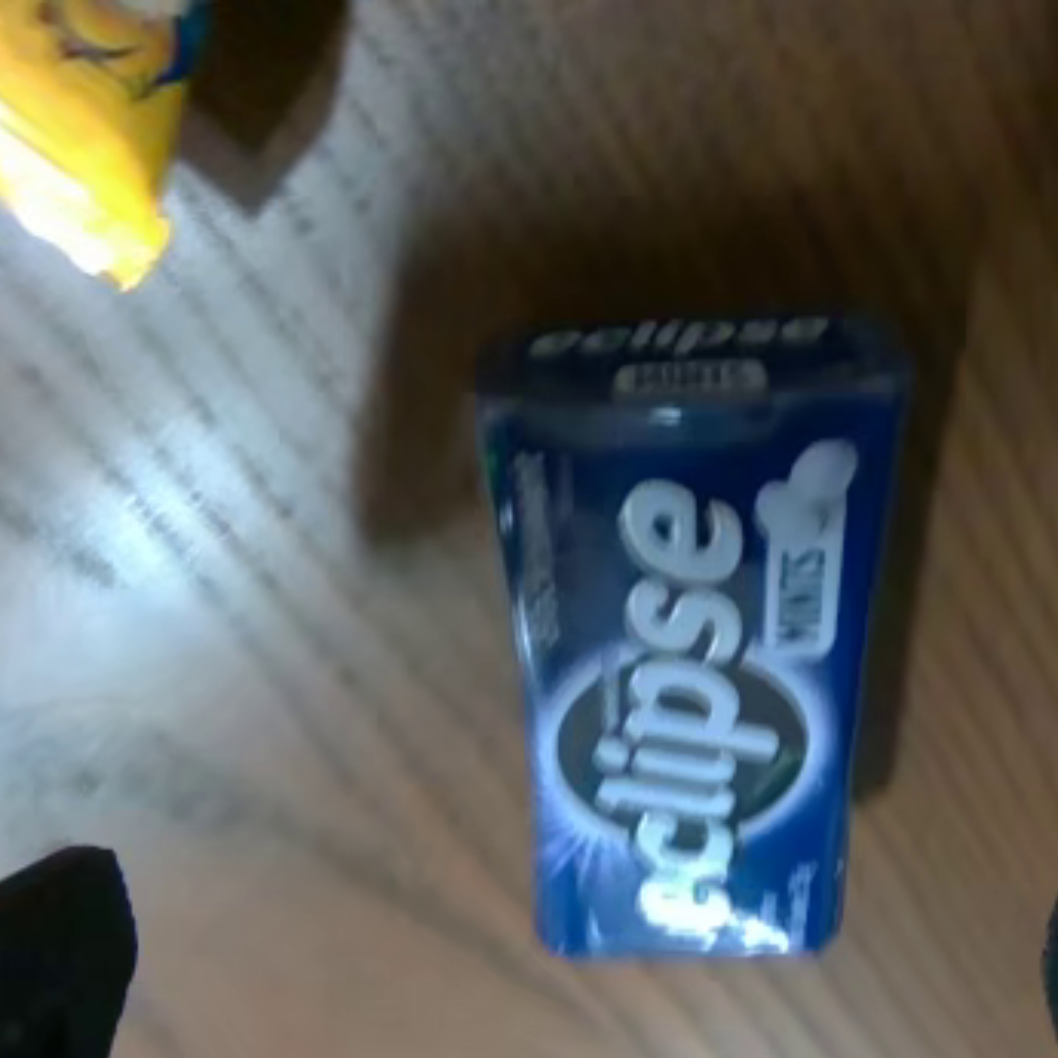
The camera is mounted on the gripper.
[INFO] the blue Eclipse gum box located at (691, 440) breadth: 3.4 centimeters.
